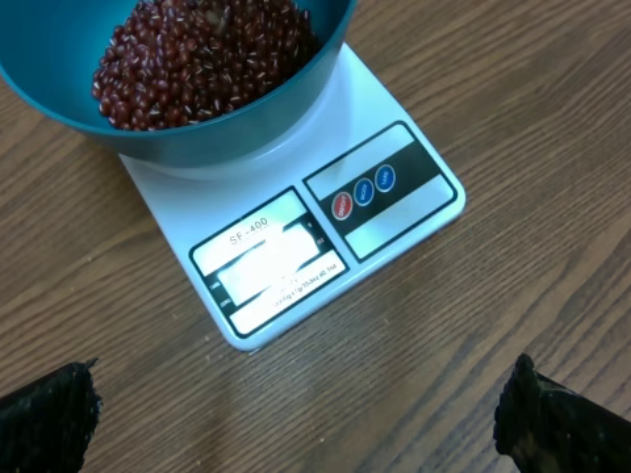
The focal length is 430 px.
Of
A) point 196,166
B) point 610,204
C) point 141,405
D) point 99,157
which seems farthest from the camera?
point 99,157

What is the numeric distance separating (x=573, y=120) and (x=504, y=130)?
0.143 ft

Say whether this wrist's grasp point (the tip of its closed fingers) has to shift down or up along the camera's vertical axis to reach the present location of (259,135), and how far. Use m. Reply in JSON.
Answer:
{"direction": "up", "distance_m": 0.079}

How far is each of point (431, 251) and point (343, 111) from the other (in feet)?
0.312

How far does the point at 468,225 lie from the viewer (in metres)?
0.246

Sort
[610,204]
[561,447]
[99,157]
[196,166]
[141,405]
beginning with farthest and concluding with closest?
[99,157]
[610,204]
[141,405]
[196,166]
[561,447]

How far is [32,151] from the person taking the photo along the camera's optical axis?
275 mm

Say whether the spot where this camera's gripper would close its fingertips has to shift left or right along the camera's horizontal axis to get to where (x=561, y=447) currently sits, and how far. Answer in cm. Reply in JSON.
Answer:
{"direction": "right", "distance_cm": 4.8}

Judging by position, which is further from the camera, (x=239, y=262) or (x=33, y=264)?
(x=33, y=264)

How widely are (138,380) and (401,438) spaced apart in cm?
14.1

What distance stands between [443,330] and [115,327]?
0.181 m

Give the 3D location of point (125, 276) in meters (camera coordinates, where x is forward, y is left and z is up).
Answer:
(0.245, 0.111, -0.023)

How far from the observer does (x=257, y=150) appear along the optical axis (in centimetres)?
20.9

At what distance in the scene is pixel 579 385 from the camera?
21.8 centimetres

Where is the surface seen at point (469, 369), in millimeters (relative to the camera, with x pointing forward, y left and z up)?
(222, -80, -69)

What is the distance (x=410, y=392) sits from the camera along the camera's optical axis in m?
0.220

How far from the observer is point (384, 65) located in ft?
0.931

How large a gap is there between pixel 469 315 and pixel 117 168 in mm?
229

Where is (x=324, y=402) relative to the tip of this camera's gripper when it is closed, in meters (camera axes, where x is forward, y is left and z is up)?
(0.125, -0.007, -0.052)

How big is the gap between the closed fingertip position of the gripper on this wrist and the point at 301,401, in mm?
135

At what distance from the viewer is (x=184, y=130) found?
0.513 feet

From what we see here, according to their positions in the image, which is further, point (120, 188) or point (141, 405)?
point (120, 188)

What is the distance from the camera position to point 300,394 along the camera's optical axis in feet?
0.726

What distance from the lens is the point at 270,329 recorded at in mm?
218

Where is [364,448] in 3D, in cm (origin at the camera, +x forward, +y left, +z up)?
(21.2, -2.4, -10.6)

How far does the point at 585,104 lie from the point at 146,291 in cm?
29.0

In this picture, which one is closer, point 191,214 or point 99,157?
point 191,214
